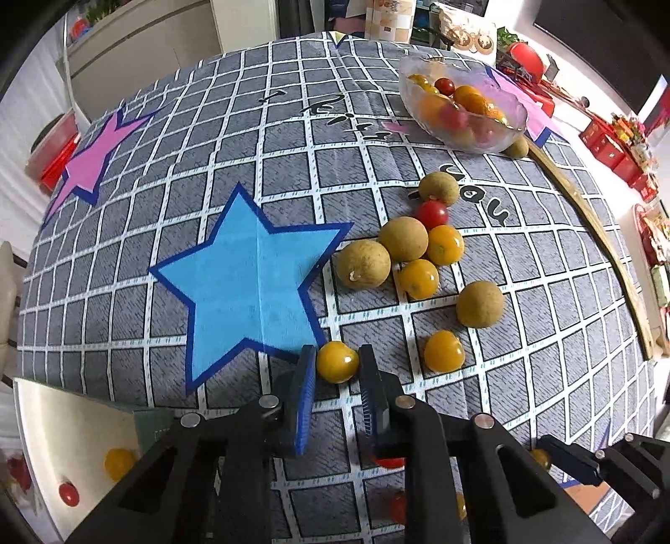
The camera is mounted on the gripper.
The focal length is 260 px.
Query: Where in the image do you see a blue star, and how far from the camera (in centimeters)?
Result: [251, 285], 14.0 centimetres
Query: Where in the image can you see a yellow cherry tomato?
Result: [337, 361]
